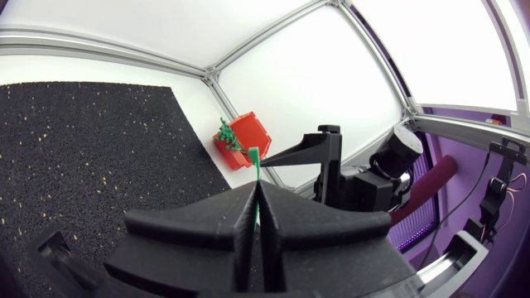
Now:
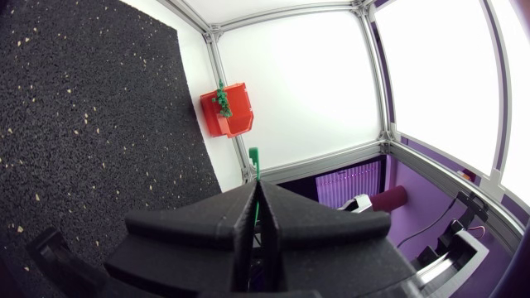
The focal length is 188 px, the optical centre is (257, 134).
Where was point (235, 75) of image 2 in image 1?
[246, 107]
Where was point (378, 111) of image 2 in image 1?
[392, 91]
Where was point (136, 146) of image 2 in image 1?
[151, 194]
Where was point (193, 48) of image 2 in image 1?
[194, 96]
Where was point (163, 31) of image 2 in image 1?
[157, 93]
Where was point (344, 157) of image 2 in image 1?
[374, 149]
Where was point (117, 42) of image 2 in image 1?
[116, 117]
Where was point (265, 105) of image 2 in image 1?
[281, 125]
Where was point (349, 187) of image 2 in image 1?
hidden
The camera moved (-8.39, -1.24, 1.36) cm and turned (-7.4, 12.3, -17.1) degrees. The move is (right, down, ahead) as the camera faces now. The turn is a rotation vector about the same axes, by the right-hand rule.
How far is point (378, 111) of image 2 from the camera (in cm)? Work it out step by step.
Same point in image 1: (392, 91)
Lens distortion: too large to triangulate
Depth ≈ 81.5 cm
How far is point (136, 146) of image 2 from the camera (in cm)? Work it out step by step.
Same point in image 1: (151, 194)
Lens distortion: too large to triangulate
Depth ≈ 21.7 cm
